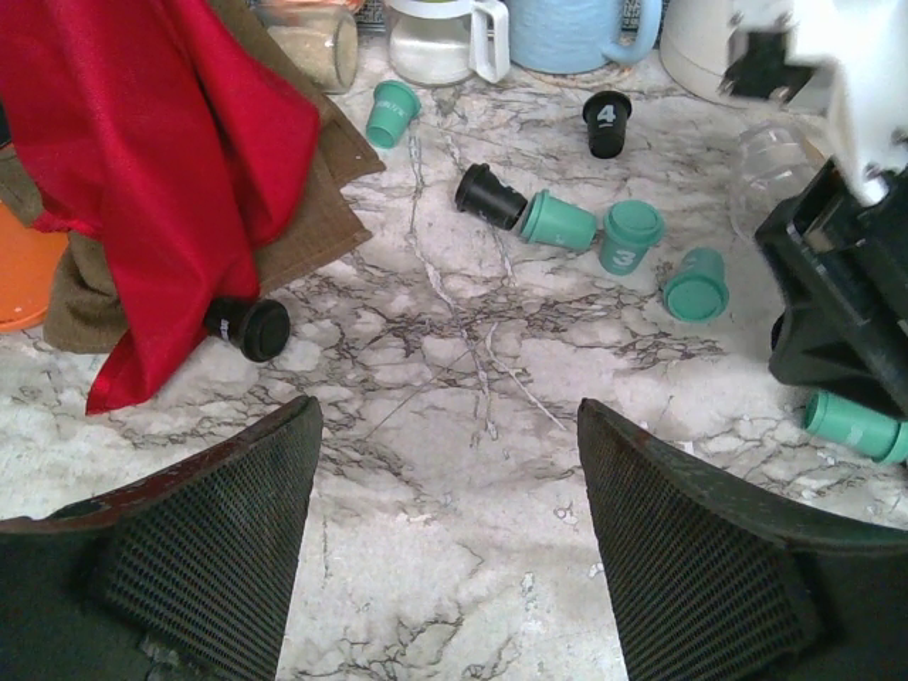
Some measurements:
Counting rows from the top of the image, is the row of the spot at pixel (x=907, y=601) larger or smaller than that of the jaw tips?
The row number is larger for the spot at pixel (x=907, y=601).

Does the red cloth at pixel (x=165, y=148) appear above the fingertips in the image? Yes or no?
Yes.

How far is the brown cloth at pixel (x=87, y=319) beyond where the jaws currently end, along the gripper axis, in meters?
Roughly 0.126 meters ahead of the tips.

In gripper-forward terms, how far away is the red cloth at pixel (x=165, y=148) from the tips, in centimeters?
Estimated 17.4 centimeters.

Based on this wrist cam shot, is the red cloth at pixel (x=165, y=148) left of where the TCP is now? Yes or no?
Yes.

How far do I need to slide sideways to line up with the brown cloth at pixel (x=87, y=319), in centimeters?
19.9 centimeters left or so.

